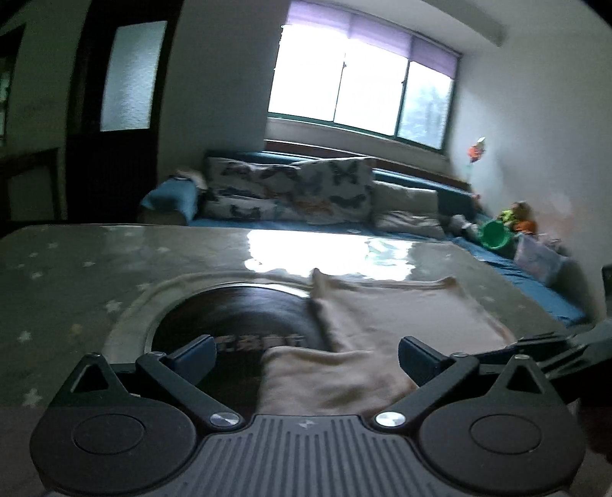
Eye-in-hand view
- camera depth of the dark round inset at <237, 317>: 0.3 meters
- excess range of the green bucket at <495, 235> relative to the cream garment at <402, 317>: 1.6 meters
- direct distance the dark round inset at <237, 317>–the green bucket at <495, 235>: 2.3 meters
- range offset pixel <327, 173> behind the table at <77, 275>: 1.6 meters
- 3D dist the cream garment at <402, 317> to the table at <77, 275>: 0.5 meters
